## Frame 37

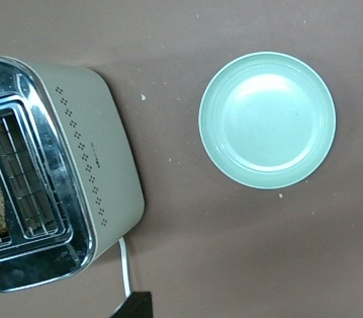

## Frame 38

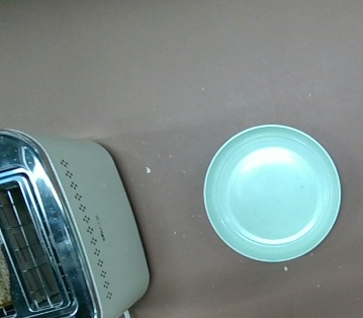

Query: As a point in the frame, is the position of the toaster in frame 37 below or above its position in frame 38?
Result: above
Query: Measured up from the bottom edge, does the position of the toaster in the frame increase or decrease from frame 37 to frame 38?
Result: decrease
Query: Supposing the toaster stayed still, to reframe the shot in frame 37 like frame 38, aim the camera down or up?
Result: up
